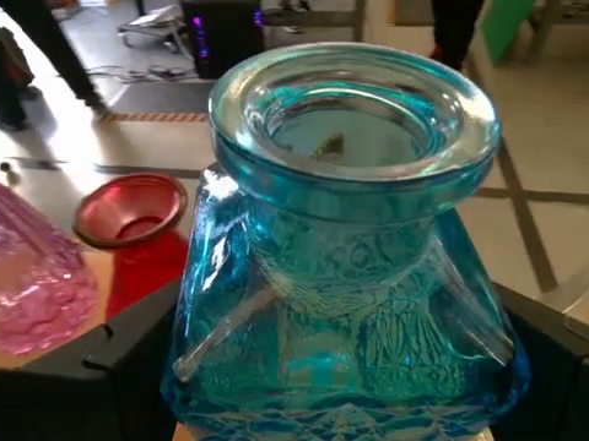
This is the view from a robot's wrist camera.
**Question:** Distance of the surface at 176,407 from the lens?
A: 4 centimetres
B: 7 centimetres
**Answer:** B: 7 centimetres

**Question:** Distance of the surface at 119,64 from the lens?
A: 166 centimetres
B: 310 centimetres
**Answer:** B: 310 centimetres

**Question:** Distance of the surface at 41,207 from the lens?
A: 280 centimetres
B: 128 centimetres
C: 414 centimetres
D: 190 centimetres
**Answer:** D: 190 centimetres

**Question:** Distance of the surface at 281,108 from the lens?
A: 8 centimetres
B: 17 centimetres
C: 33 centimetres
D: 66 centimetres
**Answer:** A: 8 centimetres

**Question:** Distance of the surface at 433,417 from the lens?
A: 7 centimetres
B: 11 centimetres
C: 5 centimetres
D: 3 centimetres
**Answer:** A: 7 centimetres

